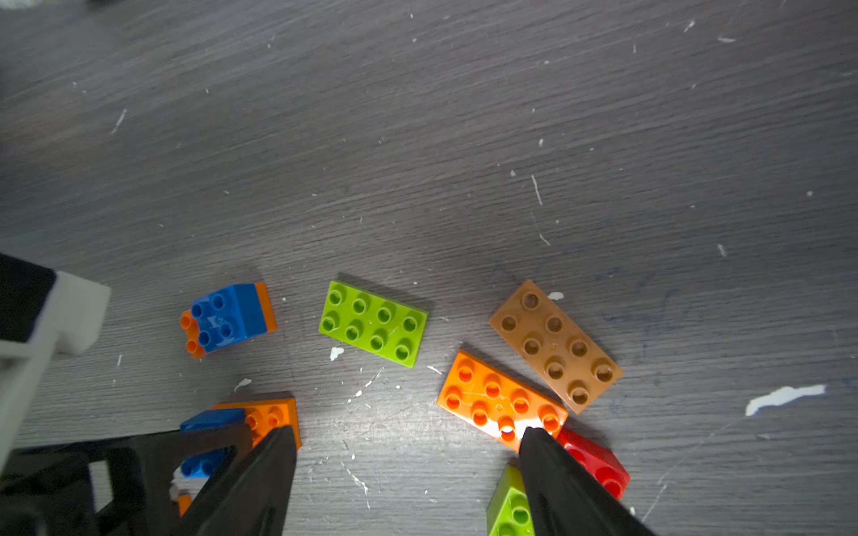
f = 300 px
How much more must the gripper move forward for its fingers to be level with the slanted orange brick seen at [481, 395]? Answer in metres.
Approximately 0.06 metres.

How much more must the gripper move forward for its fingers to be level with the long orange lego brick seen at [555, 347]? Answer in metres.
Approximately 0.06 metres.

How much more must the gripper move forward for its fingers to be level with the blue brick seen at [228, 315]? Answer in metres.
Approximately 0.09 metres.

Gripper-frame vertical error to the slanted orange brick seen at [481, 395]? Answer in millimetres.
The gripper should go 44 millimetres down.

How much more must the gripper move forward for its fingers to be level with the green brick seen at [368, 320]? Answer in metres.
Approximately 0.08 metres.

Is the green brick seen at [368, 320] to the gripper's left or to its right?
It's left for the green brick seen at [368, 320].

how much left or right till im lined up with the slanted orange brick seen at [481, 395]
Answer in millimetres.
Probably 34 millimetres to the right.

